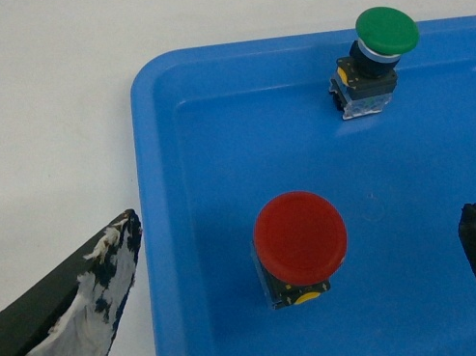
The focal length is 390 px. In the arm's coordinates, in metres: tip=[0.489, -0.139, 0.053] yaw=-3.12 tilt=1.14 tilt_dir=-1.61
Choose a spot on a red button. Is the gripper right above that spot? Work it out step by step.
Red button: pixel (300, 236)
Where the gripper would land: (280, 280)
Gap right in the picture: about 0.008 m
Gap up in the picture: about 0.016 m
Picture right, in the arm's axes = (cos(yaw), sin(yaw)) = (cos(-3.12), sin(-3.12)) = (-1.000, -0.022)
Picture up, in the arm's axes = (-sin(yaw), cos(yaw)) = (0.022, -1.000)
Move = gap right * picture right + gap up * picture up = 0.008 * (-1.000, -0.022) + 0.016 * (0.022, -1.000) = (-0.008, -0.016) m
Target = tip + move = (0.489, -0.139) + (-0.008, -0.016) = (0.481, -0.155) m
Distance to move = sqrt((-0.008)^2 + (-0.016)^2) = 0.018 m
Lined up (within 0.02 m)? 0.018 < 0.02, so yes
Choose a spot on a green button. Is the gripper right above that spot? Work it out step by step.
Green button: pixel (384, 33)
Where the gripper would land: (280, 280)
Gap right in the picture: about 0.065 m
Gap up in the picture: about 0.139 m
Picture right, in the arm's axes = (cos(yaw), sin(yaw)) = (cos(-3.12), sin(-3.12)) = (-1.000, -0.022)
Picture up, in the arm's axes = (-sin(yaw), cos(yaw)) = (0.022, -1.000)
Move = gap right * picture right + gap up * picture up = 0.065 * (-1.000, -0.022) + 0.139 * (0.022, -1.000) = (-0.062, -0.140) m
Target = tip + move = (0.489, -0.139) + (-0.062, -0.140) = (0.427, -0.279) m
Distance to move = sqrt((-0.062)^2 + (-0.140)^2) = 0.153 m
Lined up (within 0.02 m)? 0.153 >= 0.02, so no
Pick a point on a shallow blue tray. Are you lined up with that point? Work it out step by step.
Shallow blue tray: pixel (194, 182)
Where the gripper would land: (280, 280)
Gap right in the picture: about -0.044 m
Gap up in the picture: about 0.077 m
Picture right, in the arm's axes = (cos(yaw), sin(yaw)) = (cos(-3.12), sin(-3.12)) = (-1.000, -0.022)
Picture up, in the arm's axes = (-sin(yaw), cos(yaw)) = (0.022, -1.000)
Move = gap right * picture right + gap up * picture up = -0.044 * (-1.000, -0.022) + 0.077 * (0.022, -1.000) = (0.046, -0.076) m
Target = tip + move = (0.489, -0.139) + (0.046, -0.076) = (0.535, -0.215) m
Distance to move = sqrt(0.046^2 + (-0.076)^2) = 0.089 m
Lined up (within 0.02 m)? 0.089 >= 0.02, so no
